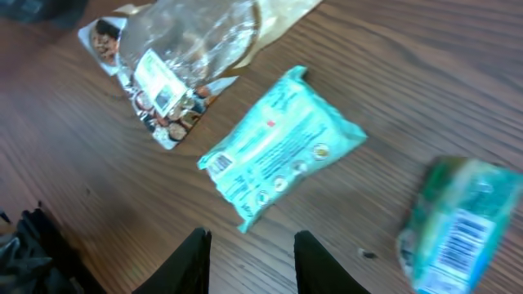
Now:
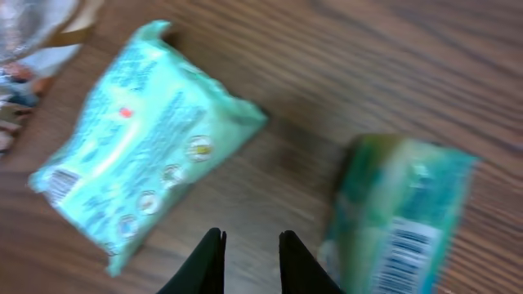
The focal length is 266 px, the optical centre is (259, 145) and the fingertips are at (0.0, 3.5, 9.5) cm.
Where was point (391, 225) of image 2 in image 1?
[455, 214]
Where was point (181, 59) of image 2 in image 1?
[313, 92]
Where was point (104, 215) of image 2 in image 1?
[247, 188]
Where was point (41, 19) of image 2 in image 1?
[220, 61]
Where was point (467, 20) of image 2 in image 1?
out of view
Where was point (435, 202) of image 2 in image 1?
[491, 203]
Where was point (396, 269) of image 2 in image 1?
[457, 246]
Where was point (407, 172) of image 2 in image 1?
[471, 180]
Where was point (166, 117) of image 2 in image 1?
[299, 129]
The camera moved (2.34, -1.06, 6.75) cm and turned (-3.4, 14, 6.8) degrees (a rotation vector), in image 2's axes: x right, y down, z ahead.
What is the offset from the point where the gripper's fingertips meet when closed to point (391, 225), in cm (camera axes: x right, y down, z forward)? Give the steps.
Match in image 1: (455, 214)
Lens distortion: small
Corrected for the turn = (455, 214) rotated by (3.4, -14, -6.8) degrees = (372, 173)
Parallax in y = 173 − 225 = -52 px
Pixels from centre = 173 − 145 = 28 px
Depth = (focal length × move down − pixels from centre × move ahead) ÷ parallax = (266 × (-1.06) − 28 × 6.75) ÷ (-52) = (-281.96 − 189) ÷ (-52) = -470.96 ÷ (-52) = 9.1 cm
Right of the camera = (x − centre x) × depth ÷ focal length = (391 − 259) × 9.1 ÷ 266 = 4.5 cm
Down from the camera = (y − centre y) × depth ÷ focal length = (225 − 145) × 9.1 ÷ 266 = 2.7 cm
Offset = (right, down, depth) − fingertips = (4.5, 2.7, 9.1) − (0.0, 3.5, 9.5) = (4.5, -0.8, -0.4) cm
Between the fingers? maybe
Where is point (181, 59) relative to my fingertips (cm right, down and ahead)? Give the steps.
Match in image 1: (313, 92)
Lens distortion: small
Corrected for the turn = (313, 92) rotated by (3.4, -14, -6.8) degrees = (240, 74)
Parallax in x = 240 − 181 = 59 px
Pixels from centre = 240 − 259 = -19 px
Depth = (focal length × move right − pixels from centre × move ahead) ÷ parallax = (266 × 2.34 − (-19) × 6.75) ÷ 59 = (622.44 − (-128.25)) ÷ 59 = 750.69 ÷ 59 = 12.7 cm
Right of the camera = (x − centre x) × depth ÷ focal length = (181 − 259) × 12.7 ÷ 266 = -3.7 cm
Down from the camera = (y − centre y) × depth ÷ focal length = (59 − 145) × 12.7 ÷ 266 = -4.1 cm
Offset = (right, down, depth) − fingertips = (-3.7, -4.1, 12.7) − (0.0, 3.5, 9.5) = (-3.7, -7.6, 3.2) cm
Between the fingers? no
